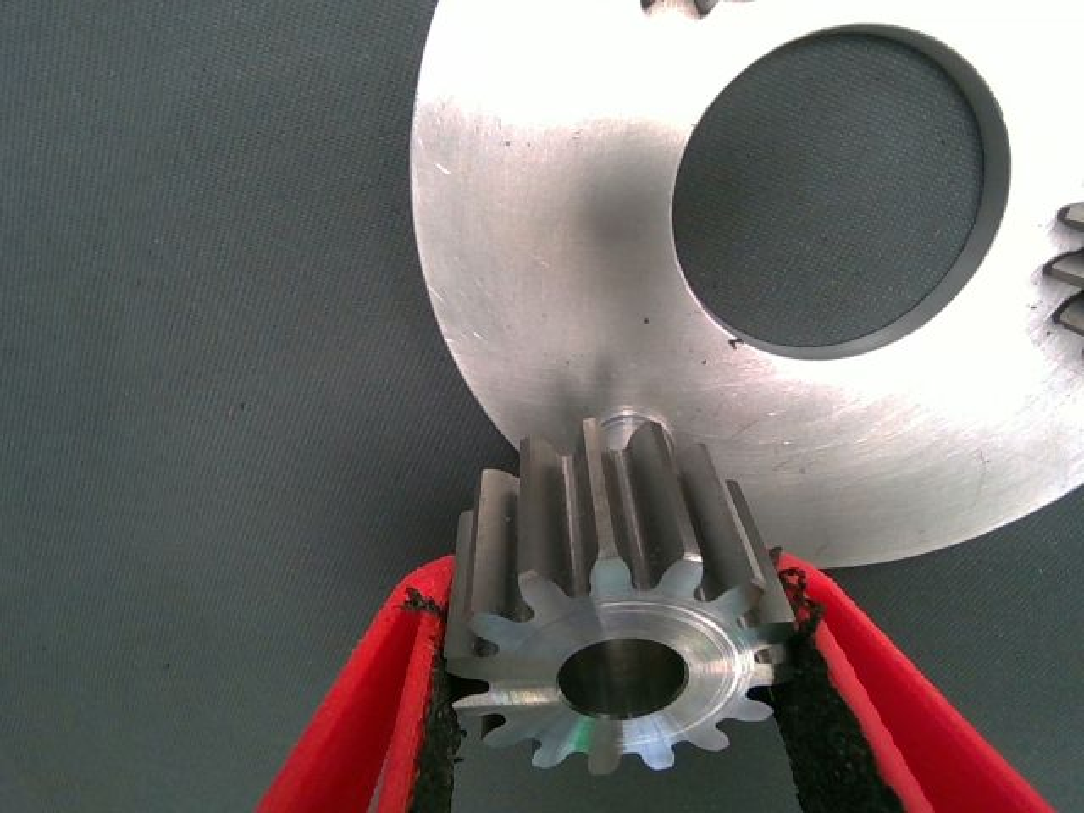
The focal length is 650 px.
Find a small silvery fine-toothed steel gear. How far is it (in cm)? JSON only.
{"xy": [619, 610], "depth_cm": 7.4}
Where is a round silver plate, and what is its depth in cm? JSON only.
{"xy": [901, 441], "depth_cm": 11.5}
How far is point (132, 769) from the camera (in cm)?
18.0
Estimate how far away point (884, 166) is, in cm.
10.5
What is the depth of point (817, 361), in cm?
11.2
